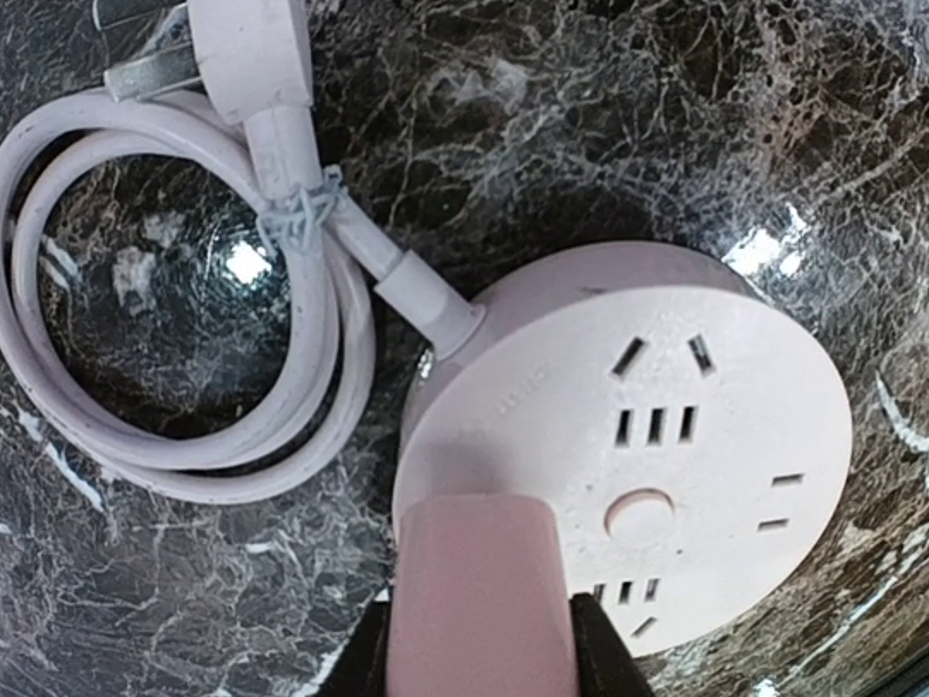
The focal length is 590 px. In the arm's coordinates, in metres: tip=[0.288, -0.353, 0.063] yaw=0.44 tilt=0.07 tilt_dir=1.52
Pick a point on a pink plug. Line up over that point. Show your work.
Pink plug: at (481, 603)
Where the gripper would land: (479, 462)
Gap right in the picture ≈ -0.001 m
Gap up in the picture ≈ 0.018 m, ignoring height (the point only appears below the landing spot because of the viewpoint)
Picture right, in the arm's axes = (cos(yaw), sin(yaw)) = (cos(0.44), sin(0.44)) = (0.905, 0.426)
Picture up, in the arm's axes = (-sin(yaw), cos(yaw)) = (-0.426, 0.905)
Move = gap right * picture right + gap up * picture up = -0.001 * (0.905, 0.426) + 0.018 * (-0.426, 0.905) = (-0.009, 0.016) m
Target = tip + move = (0.288, -0.353) + (-0.009, 0.016) = (0.279, -0.337) m
Distance to move = sqrt((-0.009)^2 + 0.016^2) = 0.018 m
Lined up before the move (within 0.02 m)? 0.018 < 0.02, so yes
